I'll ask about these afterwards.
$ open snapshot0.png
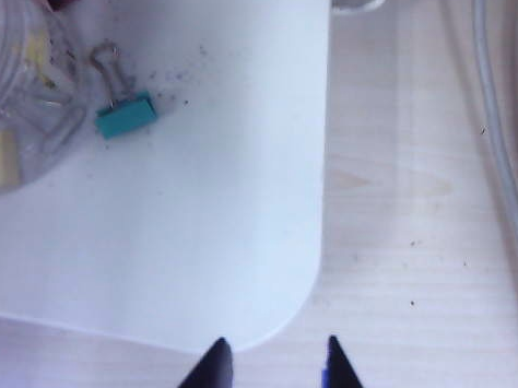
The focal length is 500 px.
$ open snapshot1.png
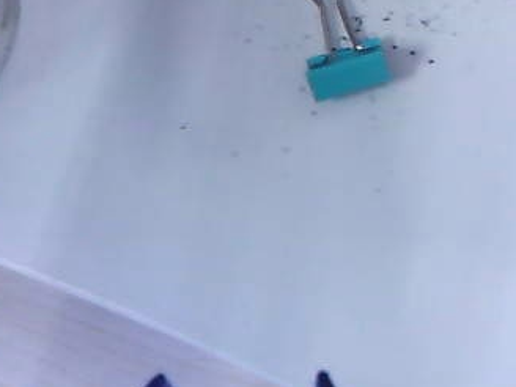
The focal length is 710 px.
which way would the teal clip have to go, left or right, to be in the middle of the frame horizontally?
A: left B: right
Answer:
A
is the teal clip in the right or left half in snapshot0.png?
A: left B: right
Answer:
A
